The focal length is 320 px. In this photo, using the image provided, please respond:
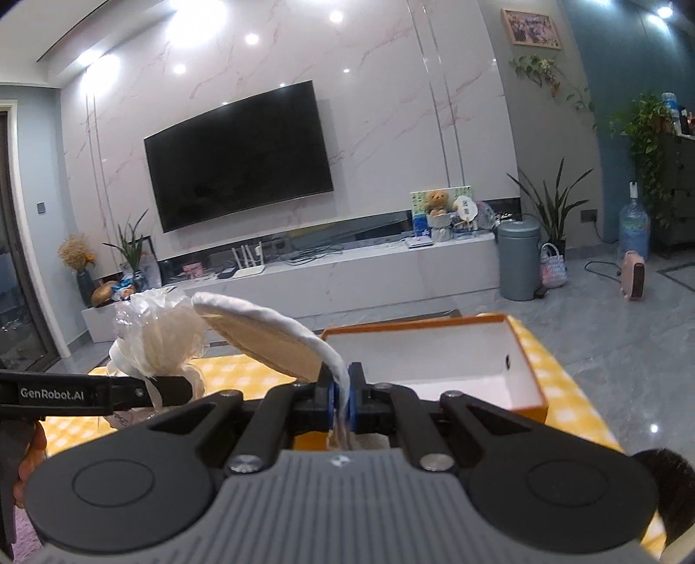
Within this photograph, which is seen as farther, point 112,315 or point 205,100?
point 112,315

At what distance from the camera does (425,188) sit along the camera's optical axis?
6.225ft

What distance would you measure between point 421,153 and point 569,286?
1209mm

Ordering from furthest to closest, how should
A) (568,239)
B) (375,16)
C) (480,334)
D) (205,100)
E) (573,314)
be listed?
1. (568,239)
2. (205,100)
3. (375,16)
4. (573,314)
5. (480,334)

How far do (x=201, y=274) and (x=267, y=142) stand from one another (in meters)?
1.039

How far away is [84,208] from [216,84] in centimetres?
156.7

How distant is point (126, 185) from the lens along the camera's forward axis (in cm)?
197.5

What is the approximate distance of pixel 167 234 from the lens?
209.4 centimetres

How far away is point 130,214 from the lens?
6.725 ft

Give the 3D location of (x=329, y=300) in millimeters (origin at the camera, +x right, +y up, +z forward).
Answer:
(-86, -47, 1911)

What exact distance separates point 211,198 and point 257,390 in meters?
1.661

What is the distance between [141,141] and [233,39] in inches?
38.59

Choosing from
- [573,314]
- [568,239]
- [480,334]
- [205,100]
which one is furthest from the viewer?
[568,239]

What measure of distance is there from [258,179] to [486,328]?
5.643 feet

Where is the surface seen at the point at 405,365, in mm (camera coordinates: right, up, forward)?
(102, -120, 521)

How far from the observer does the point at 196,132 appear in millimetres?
1734

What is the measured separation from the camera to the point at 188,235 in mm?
2090

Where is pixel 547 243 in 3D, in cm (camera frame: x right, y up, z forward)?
(129.6, 31.5, 176.0)

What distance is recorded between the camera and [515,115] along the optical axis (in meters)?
1.662

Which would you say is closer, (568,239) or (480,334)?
(480,334)

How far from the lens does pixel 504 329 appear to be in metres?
0.457

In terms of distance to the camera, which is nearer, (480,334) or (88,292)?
(480,334)

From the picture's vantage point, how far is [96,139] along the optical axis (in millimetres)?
1849
